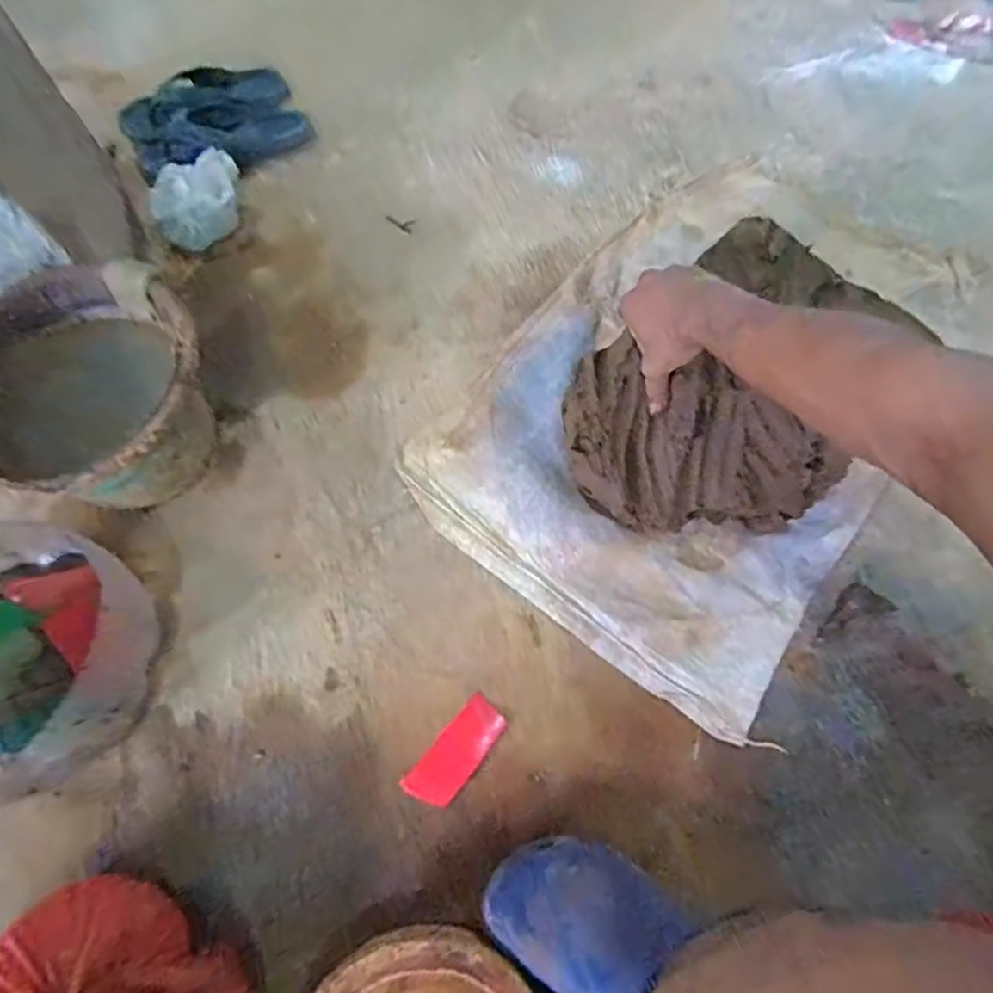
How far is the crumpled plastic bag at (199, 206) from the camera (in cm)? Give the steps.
Edges: (203, 151), (203, 252)
True size ~ 13.8 cm
Size in the image = 252 - 151 = 101 px
Focal length ~ 600 px
Distance from the camera = focal length * true size / size in the image = 600 * 13.8 / 101 = 82.0 cm
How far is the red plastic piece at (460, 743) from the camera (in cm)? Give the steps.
Edges: (495, 706), (417, 800)
True size ~ 11.8 cm
Size in the image = sqrt((495 - 417)**2 + (800 - 706)**2) = 122 px
Distance from the camera = focal length * true size / size in the image = 600 * 11.8 / 122 = 58.0 cm
